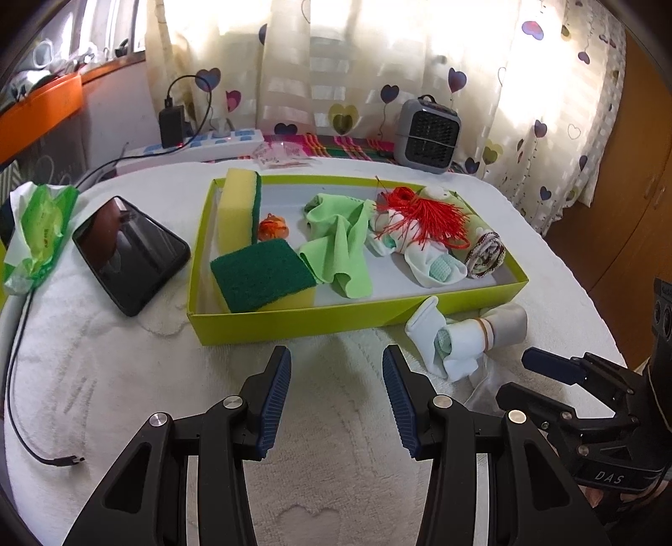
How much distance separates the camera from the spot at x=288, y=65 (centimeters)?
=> Its depth is about 31.9 cm.
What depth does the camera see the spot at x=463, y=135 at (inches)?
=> Looks like 19.8 in.
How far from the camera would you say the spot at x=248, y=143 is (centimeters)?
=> 34.1 cm.
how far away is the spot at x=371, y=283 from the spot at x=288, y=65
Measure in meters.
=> Roughly 0.409 m in a straight line.
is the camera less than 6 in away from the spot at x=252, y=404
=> Yes.
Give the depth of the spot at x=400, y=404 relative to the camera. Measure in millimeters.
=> 85 mm.
